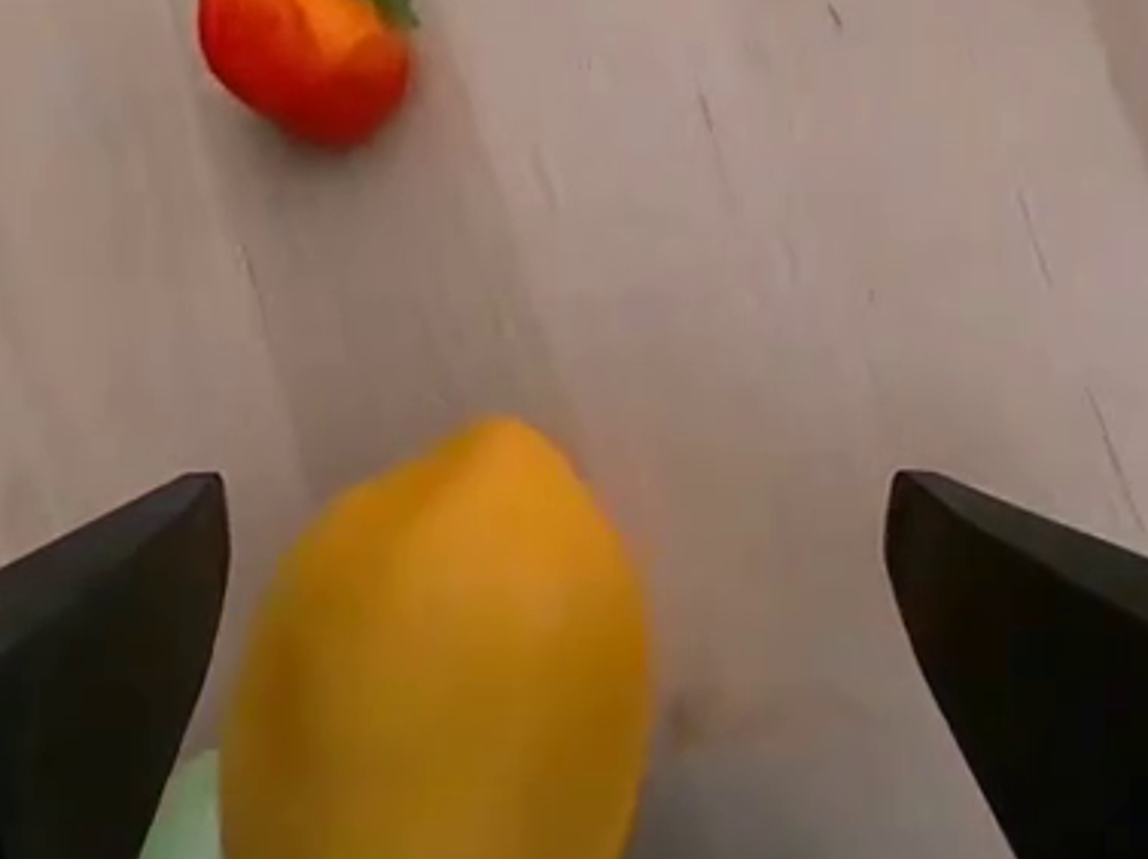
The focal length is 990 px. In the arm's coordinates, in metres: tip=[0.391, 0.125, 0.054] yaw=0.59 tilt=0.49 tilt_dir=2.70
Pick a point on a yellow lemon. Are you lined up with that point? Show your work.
Yellow lemon: at (436, 671)
Going straight down, the gripper lands at: (598, 499)
Offset right in the image ≈ -0.016 m
Offset up in the image ≈ -0.019 m
Image right, in the arm's axes = (cos(yaw), sin(yaw)) = (cos(0.59), sin(0.59)) = (0.831, 0.556)
Image up, in the arm's axes = (-sin(yaw), cos(yaw)) = (-0.556, 0.831)
Move = offset right × image right + offset up × image up = -0.016 × (0.831, 0.556) + (-0.019) × (-0.556, 0.831) = (-0.003, -0.025) m
Goal = tip + move = (0.391, 0.125) + (-0.003, -0.025) = (0.388, 0.100) m
Distance to move = √((-0.003)² + (-0.025)²) = 0.025 m
Lined up (within 0.02 m)? 0.025 ≥ 0.02, so no
